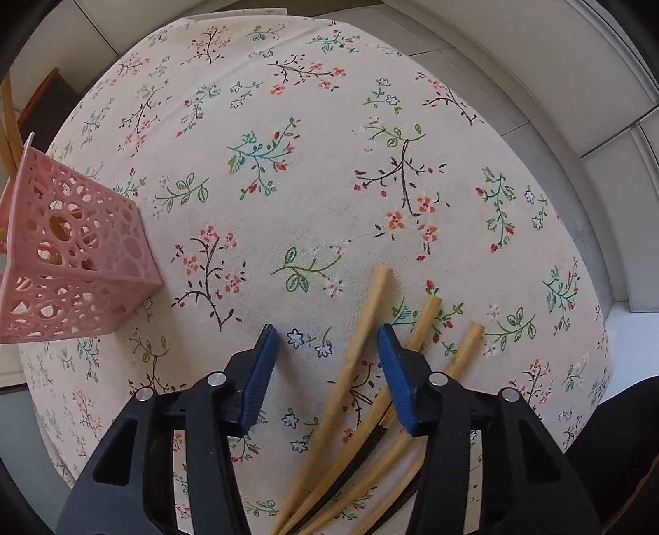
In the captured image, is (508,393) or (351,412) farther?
(351,412)

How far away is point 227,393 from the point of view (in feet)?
0.239

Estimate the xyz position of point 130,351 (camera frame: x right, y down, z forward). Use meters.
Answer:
(-0.132, 0.055, 0.124)

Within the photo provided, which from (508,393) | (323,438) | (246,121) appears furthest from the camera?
(246,121)

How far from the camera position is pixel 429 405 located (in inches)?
2.65

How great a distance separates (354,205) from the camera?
0.422 feet

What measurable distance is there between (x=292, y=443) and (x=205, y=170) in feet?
0.551

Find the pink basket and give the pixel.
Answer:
(83, 256)

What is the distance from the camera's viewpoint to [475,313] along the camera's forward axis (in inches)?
4.78

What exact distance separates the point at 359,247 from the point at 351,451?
11.0 cm

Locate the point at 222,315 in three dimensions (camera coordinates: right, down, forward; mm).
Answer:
(-57, 24, 125)

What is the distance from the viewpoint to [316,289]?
125mm

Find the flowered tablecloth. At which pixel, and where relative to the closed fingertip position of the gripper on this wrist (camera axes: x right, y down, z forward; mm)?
(312,172), offset (-9, -87, 0)

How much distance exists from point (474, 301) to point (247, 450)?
0.156 meters

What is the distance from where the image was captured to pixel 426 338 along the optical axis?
0.397 ft

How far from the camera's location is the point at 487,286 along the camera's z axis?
12.3cm

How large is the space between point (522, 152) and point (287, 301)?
60.8 centimetres

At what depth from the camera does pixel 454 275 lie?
124 millimetres

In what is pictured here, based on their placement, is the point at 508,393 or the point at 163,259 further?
the point at 163,259
